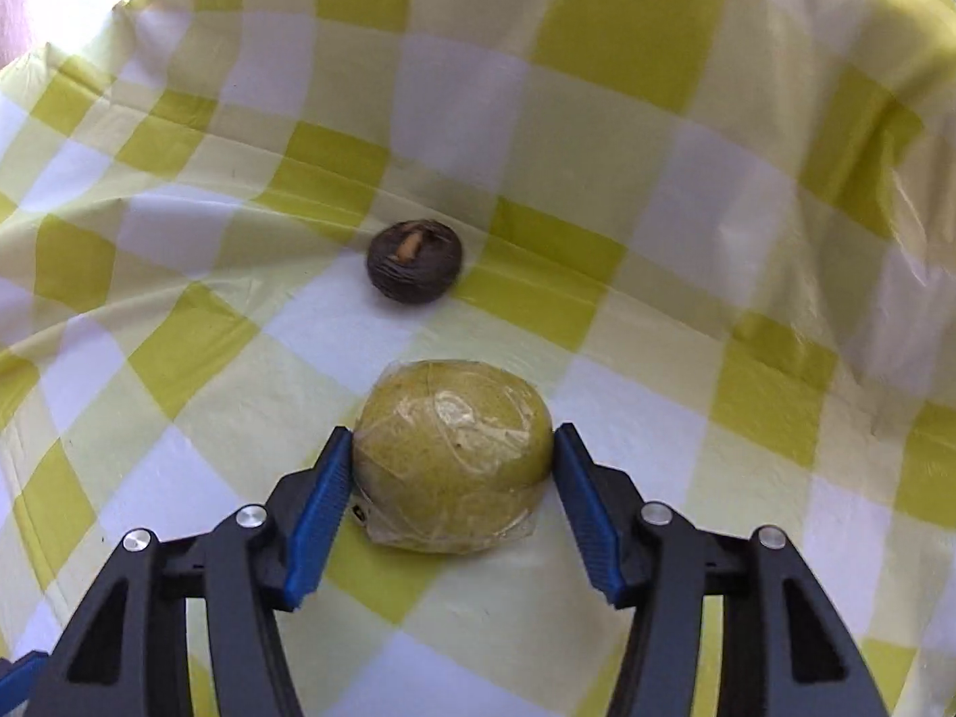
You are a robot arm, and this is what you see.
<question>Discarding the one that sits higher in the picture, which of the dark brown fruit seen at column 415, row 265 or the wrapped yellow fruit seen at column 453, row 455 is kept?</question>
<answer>the wrapped yellow fruit</answer>
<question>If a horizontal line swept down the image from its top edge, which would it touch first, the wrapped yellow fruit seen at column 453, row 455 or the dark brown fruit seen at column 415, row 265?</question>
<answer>the dark brown fruit</answer>
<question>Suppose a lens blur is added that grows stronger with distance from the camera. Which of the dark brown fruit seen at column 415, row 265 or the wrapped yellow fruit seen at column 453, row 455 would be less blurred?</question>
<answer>the wrapped yellow fruit</answer>
